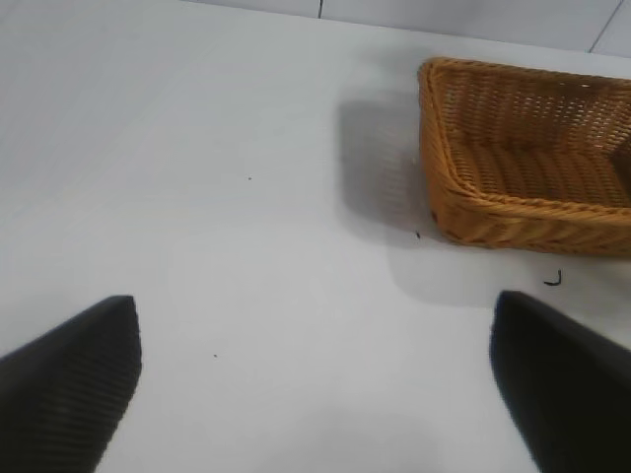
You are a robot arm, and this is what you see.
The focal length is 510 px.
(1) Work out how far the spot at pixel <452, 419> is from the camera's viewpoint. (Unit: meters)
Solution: 0.378 m
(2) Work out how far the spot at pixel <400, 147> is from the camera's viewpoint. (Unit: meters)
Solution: 0.549 m
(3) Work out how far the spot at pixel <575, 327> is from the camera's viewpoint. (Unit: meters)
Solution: 0.099 m
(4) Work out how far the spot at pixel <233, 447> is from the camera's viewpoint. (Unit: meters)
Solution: 0.345 m
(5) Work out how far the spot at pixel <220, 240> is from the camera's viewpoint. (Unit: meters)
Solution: 0.445 m
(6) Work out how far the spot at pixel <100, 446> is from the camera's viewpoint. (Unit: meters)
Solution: 0.105 m
